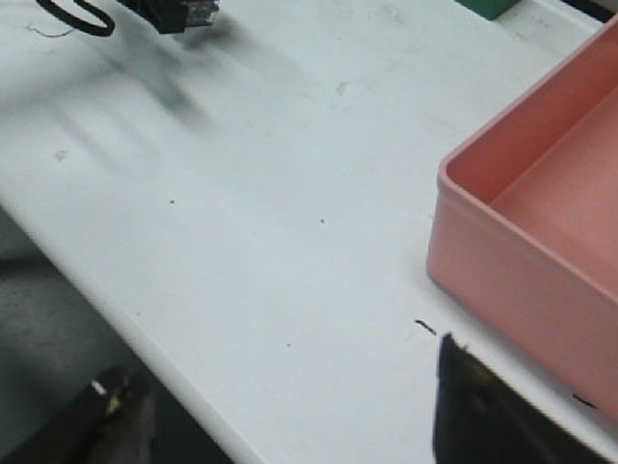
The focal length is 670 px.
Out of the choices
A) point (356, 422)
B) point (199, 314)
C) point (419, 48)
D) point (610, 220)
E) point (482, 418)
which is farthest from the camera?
point (419, 48)

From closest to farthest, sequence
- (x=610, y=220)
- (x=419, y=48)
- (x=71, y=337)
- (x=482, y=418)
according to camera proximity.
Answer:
(x=482, y=418) → (x=610, y=220) → (x=419, y=48) → (x=71, y=337)

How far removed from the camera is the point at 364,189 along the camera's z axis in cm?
48.6

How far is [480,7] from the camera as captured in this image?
59.3 centimetres

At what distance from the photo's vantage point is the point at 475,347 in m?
0.420

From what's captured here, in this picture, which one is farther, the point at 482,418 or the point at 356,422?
the point at 356,422

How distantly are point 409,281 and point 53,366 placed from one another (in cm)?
88.4

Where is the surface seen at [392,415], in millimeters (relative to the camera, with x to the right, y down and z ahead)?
(48, 106, 393)

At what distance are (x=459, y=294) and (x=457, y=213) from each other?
0.075 metres

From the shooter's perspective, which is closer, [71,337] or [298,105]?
[298,105]

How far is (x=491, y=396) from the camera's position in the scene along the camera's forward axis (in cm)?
9.6

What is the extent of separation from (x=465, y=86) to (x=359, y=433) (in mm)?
300

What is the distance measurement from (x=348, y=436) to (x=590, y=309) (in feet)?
0.479

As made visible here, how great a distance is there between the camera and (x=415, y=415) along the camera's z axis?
15.50 inches

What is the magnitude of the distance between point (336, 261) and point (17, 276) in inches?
38.08

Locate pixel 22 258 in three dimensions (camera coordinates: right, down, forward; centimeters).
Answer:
(-54.4, 5.0, 125.6)

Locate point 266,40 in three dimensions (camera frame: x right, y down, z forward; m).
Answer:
(-0.036, -0.164, 0.572)

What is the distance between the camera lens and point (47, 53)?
54.8 cm

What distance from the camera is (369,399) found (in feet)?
1.303

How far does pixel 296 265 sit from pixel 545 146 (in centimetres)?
20.1

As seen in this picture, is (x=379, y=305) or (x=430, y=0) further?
(x=430, y=0)

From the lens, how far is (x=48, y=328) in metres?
1.181

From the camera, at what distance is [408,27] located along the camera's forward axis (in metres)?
0.589
